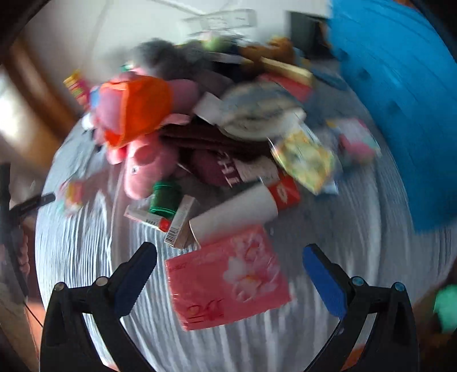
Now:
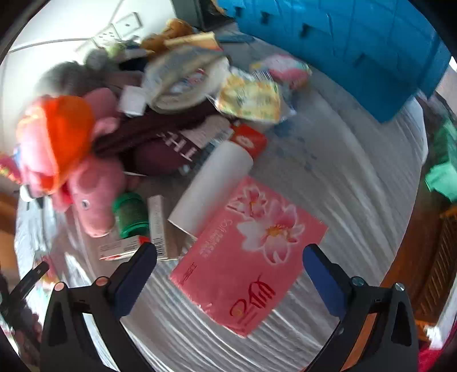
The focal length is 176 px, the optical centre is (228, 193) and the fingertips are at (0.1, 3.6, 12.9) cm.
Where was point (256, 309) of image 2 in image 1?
[204, 318]
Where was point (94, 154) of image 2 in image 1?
[159, 137]
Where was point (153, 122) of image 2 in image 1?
[217, 138]
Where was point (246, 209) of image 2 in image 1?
[243, 250]
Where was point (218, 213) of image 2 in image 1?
[224, 240]
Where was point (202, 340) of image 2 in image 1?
[159, 314]
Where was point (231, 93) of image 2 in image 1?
[291, 146]
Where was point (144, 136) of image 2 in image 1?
[205, 146]
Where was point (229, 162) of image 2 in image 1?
[256, 206]
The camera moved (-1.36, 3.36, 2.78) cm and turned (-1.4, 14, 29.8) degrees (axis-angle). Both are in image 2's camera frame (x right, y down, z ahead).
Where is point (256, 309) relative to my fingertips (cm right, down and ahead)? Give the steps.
In image 1: (204, 318)
Lens distortion: too large to triangulate
Depth by eye ≈ 10.7 cm
Right of the camera ≈ 2.0 cm
Down from the camera ≈ 8.5 cm
Offset = (right, down, depth) - fingertips = (2.0, 8.5, 10.7) - (0.1, 3.6, 12.9) = (1.9, 4.9, -2.2) cm
Is that point where the fingertips would close? no
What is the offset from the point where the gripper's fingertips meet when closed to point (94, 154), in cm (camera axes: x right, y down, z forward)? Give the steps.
In image 1: (159, 137)
Lens distortion: too large to triangulate
Depth by eye ≈ 15.3 cm
Right of the camera ≈ -15.2 cm
Down from the camera ≈ -4.4 cm
Offset = (right, down, depth) - fingertips = (-15.2, -4.4, 15.3) - (0.1, 3.6, 12.9) = (-15.3, -8.0, 2.4) cm
Is that point where the fingertips would close? no
